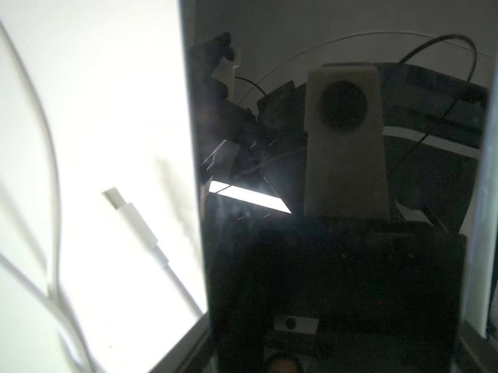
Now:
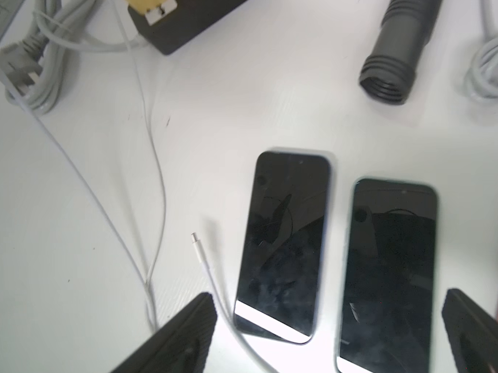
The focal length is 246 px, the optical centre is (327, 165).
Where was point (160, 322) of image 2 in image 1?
[100, 360]
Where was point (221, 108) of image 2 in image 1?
out of view
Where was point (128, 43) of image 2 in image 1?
out of view
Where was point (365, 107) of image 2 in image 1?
out of view
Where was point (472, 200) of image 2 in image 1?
out of view
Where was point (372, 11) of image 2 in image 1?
out of view
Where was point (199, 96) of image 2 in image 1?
out of view
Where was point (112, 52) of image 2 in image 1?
out of view
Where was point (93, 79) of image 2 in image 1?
out of view
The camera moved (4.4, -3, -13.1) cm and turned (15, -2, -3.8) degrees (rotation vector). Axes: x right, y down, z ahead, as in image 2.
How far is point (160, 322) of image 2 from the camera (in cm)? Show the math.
Match in image 1: (100, 360)
Lens distortion: small, but non-square pixels can throw off triangulation
Estimated depth ≈ 22.5 cm
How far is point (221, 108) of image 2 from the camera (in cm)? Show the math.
Match in image 1: out of view, so can't triangulate
Estimated depth ≈ 26.2 cm
